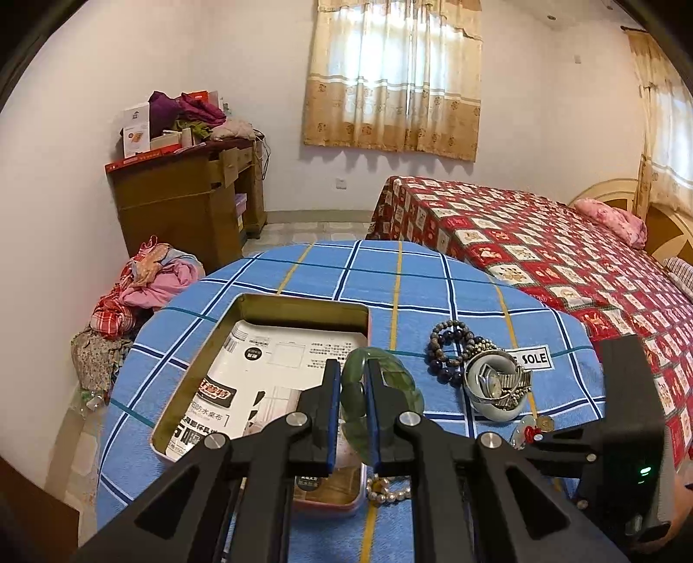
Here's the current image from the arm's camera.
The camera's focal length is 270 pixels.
Q1. Report the depth value at the point at x=347, y=158. Use m. Reply in plain English.
A1. Along the camera's viewing axis, the point at x=347, y=158 is 2.00 m out.

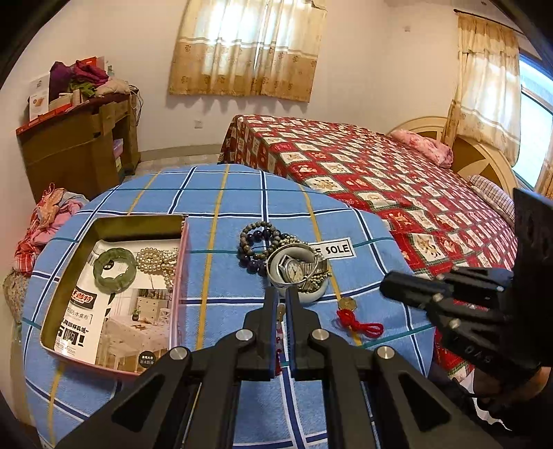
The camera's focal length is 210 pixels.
Q2. Report the depth value at the point at x=338, y=105. Use m. Reply in plain English.
A2. Along the camera's viewing axis, the point at x=338, y=105 is 2.18 m out.

